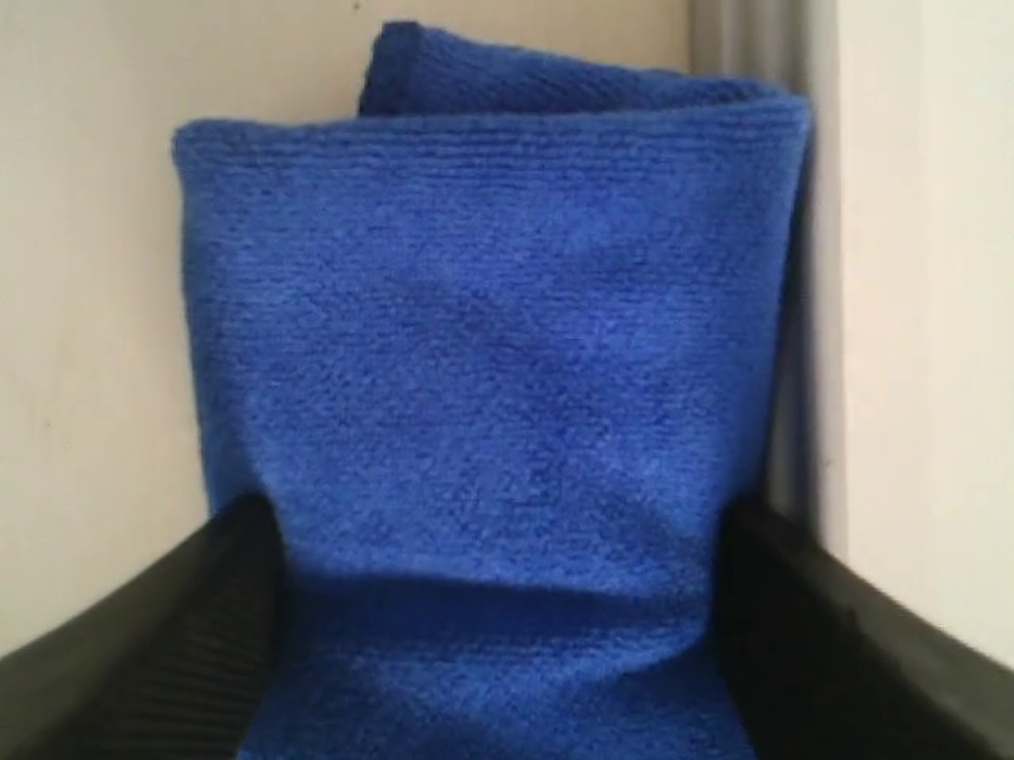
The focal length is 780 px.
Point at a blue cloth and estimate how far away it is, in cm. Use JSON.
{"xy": [484, 300], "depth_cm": 10.1}
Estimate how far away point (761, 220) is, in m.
0.10
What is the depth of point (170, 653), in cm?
8.1
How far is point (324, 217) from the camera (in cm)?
9.9
